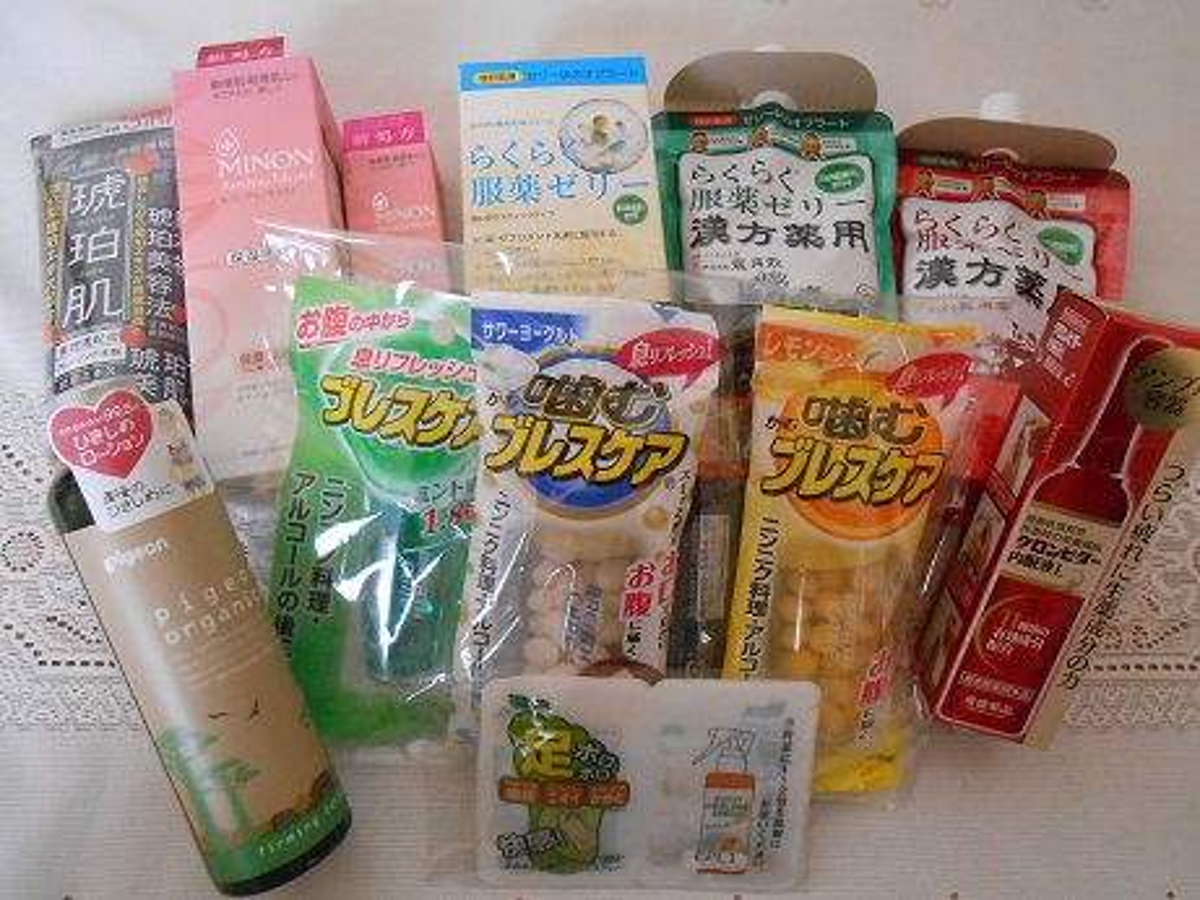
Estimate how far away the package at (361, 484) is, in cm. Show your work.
Edge pixels: (393, 286), (355, 746)
Actual size: about 15.9 cm
Apparent size = sqrt((393 - 355)^2 + (746 - 286)^2) = 462 px
Focal length: about 900 px
Depth = focal length * actual size / apparent size = 900 * 15.9 / 462 = 31.0 cm
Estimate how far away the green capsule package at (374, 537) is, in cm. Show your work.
Edge pixels: (393, 287), (356, 745)
Actual size: about 15.8 cm
Apparent size = sqrt((393 - 356)^2 + (745 - 287)^2) = 459 px
Depth = focal length * actual size / apparent size = 900 * 15.8 / 459 = 31.0 cm
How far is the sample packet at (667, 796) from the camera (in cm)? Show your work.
Edge pixels: (476, 776), (812, 784)
Actual size: about 11.1 cm
Apparent size = sqrt((812 - 476)^2 + (784 - 776)^2) = 336 px
Depth = focal length * actual size / apparent size = 900 * 11.1 / 336 = 29.7 cm
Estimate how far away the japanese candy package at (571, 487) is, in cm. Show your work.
Edge pixels: (489, 293), (470, 733)
Actual size: about 14.6 cm
Apparent size = sqrt((489 - 470)^2 + (733 - 293)^2) = 440 px
Depth = focal length * actual size / apparent size = 900 * 14.6 / 440 = 29.9 cm
